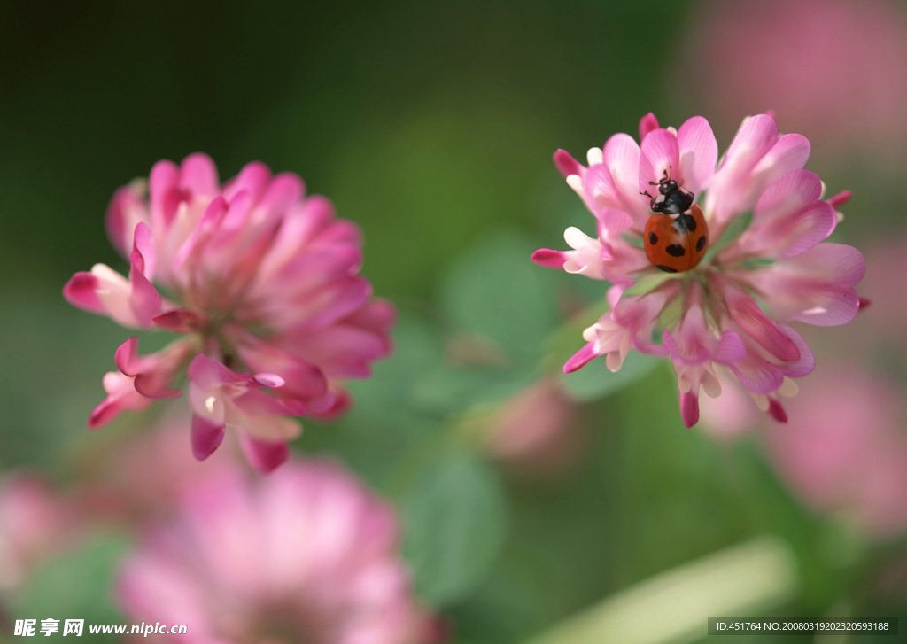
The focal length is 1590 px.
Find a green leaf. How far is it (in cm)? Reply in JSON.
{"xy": [453, 527], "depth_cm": 16.5}
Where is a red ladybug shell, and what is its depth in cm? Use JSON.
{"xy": [676, 240], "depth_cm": 12.1}
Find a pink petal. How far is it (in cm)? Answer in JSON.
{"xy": [814, 285], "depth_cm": 12.5}
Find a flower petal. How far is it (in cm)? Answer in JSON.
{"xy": [696, 153], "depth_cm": 12.6}
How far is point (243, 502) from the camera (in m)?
0.17
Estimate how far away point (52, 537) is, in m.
0.18
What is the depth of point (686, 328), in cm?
12.2
